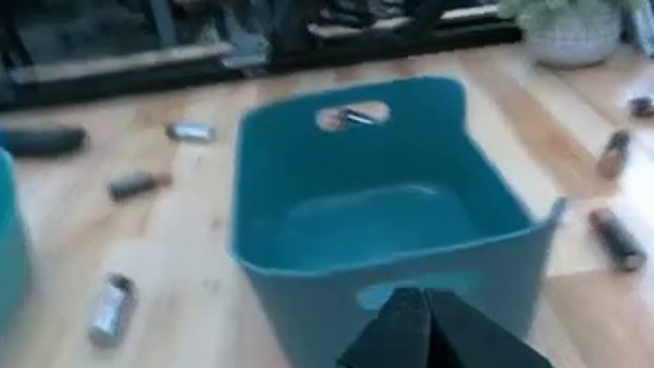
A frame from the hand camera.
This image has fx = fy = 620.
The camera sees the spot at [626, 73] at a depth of 582 millimetres.
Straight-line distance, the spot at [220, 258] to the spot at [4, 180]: 141 millimetres.
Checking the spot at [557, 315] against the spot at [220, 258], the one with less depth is the spot at [557, 315].
